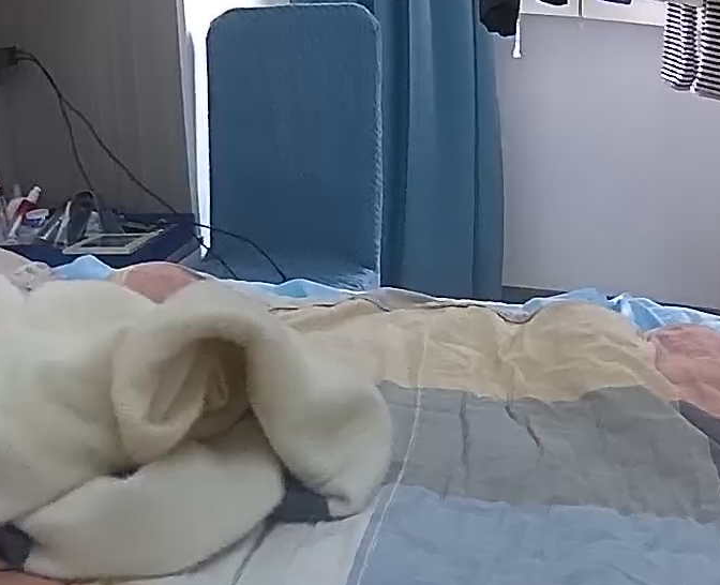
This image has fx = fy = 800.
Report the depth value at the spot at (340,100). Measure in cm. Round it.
150 centimetres
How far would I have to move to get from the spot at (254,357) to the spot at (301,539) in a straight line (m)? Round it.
0.11 metres
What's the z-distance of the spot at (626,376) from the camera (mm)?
655 millimetres
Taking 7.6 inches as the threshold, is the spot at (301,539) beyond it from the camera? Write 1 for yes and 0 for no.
1
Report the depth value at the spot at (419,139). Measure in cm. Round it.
220 centimetres
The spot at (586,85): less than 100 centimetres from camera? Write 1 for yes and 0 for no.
0
